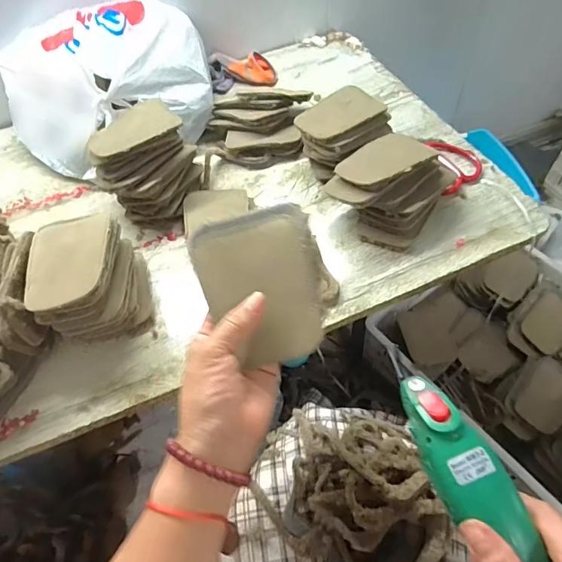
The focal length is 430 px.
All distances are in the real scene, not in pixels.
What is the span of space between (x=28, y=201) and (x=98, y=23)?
0.909 feet

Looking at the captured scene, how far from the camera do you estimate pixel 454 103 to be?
4.006ft

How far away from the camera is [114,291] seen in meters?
0.460

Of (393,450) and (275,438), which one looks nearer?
(393,450)

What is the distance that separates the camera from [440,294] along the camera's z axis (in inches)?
39.69

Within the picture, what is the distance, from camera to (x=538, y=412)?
80.5cm

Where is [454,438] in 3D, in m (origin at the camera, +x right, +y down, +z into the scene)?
(0.111, 0.100, 0.276)

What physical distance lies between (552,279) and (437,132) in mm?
481

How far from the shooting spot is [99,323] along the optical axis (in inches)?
17.67

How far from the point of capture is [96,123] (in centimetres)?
62.0

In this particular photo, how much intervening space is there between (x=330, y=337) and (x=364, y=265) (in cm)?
62.2

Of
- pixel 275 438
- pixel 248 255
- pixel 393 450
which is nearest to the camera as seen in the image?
pixel 248 255

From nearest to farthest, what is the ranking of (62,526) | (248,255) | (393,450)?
(248,255) < (393,450) < (62,526)

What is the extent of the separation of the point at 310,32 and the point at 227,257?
0.731 m

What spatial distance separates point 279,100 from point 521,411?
709 millimetres

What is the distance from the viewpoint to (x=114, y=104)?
631mm

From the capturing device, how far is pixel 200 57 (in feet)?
2.262

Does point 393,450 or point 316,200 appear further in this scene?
point 316,200

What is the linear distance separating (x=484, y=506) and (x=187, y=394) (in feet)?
0.665

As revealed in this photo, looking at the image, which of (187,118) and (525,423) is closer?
(187,118)

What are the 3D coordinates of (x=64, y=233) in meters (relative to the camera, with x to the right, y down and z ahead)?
(-0.231, -0.050, 0.462)

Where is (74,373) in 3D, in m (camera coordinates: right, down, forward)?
(-0.230, 0.103, 0.484)

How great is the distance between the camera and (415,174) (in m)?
0.528
